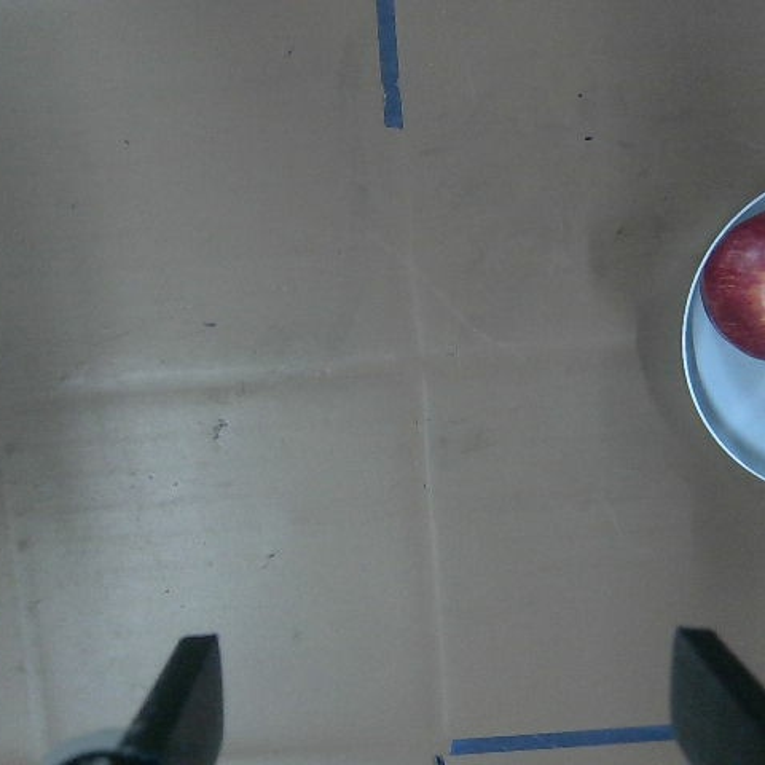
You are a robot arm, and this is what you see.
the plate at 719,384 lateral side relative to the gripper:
Right
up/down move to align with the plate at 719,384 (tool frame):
Up: 2.8 centimetres
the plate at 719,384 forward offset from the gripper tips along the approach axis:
26.1 centimetres
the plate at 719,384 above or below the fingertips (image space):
Above
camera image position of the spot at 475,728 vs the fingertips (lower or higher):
Lower
